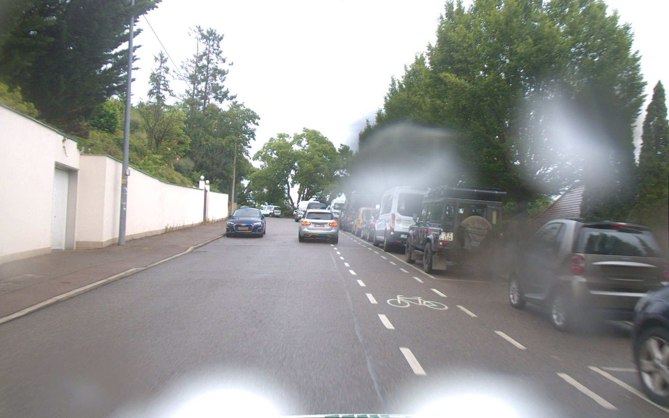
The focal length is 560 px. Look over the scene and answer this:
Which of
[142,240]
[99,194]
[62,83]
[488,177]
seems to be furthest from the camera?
[142,240]

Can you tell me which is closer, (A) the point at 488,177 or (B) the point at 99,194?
(A) the point at 488,177

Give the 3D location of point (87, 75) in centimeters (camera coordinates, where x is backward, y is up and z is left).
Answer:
(-1953, 431, 876)

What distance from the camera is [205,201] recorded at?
38452 mm

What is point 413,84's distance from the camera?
24115 millimetres

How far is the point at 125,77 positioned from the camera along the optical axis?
21.6 metres

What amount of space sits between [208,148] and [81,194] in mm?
34878

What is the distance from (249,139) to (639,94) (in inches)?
1720

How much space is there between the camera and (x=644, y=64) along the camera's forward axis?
52.2ft

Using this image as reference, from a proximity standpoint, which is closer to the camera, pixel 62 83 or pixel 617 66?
pixel 617 66

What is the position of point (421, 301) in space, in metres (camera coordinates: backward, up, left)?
(-9.66, -1.57, -1.40)

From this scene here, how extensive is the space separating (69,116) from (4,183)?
8.82m

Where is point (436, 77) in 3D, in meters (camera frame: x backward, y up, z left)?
(-16.74, 3.65, -2.87)

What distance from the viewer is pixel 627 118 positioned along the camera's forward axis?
1532cm

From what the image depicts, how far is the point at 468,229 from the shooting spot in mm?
13758

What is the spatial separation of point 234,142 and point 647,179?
43027 millimetres

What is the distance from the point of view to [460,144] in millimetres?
16691

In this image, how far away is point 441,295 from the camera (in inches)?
418

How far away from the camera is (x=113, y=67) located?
66.9ft

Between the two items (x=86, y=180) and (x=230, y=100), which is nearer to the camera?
(x=86, y=180)

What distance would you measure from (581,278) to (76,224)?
15.8 m

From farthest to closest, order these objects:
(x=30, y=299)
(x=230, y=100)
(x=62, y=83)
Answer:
(x=230, y=100) > (x=62, y=83) > (x=30, y=299)

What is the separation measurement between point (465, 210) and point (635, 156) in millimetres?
7261
